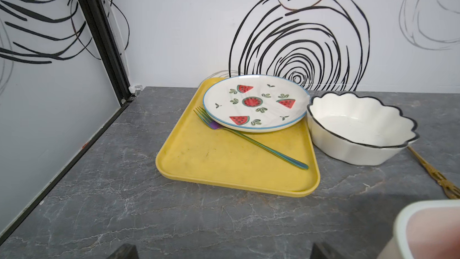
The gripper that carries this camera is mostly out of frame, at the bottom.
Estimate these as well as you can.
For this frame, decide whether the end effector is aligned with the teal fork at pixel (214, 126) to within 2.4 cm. No
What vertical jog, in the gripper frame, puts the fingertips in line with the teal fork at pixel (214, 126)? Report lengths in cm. Down: 3.6 cm
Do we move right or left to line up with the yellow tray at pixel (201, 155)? Left
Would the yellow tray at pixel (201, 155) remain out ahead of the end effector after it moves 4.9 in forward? Yes
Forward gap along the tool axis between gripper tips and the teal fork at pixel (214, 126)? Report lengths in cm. Approximately 25.0 cm
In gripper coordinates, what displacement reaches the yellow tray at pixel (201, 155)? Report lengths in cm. Left: 3.3 cm, then down: 5.4 cm, then forward: 18.5 cm
